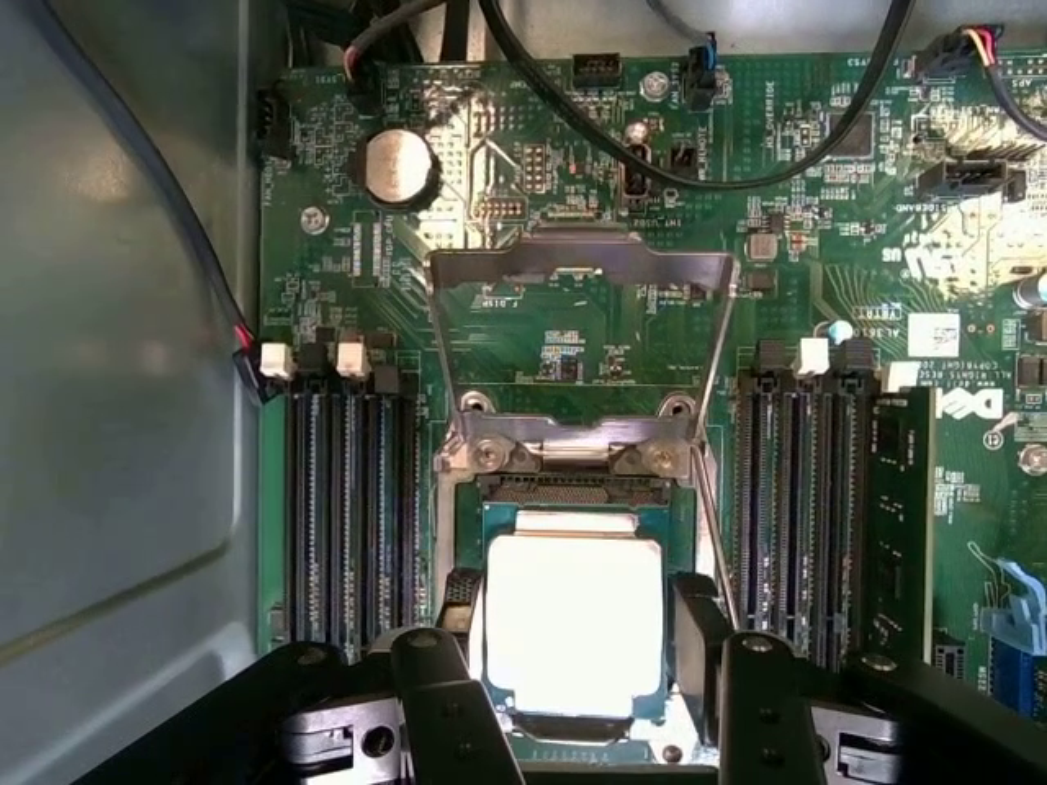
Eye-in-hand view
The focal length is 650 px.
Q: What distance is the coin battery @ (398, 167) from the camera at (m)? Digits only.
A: 0.175
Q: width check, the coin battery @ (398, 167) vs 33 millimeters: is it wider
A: No
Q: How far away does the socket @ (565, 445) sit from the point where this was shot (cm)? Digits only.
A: 17.1
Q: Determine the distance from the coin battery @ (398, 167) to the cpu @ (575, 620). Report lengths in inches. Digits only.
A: 4.9
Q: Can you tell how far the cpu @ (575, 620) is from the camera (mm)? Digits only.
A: 142
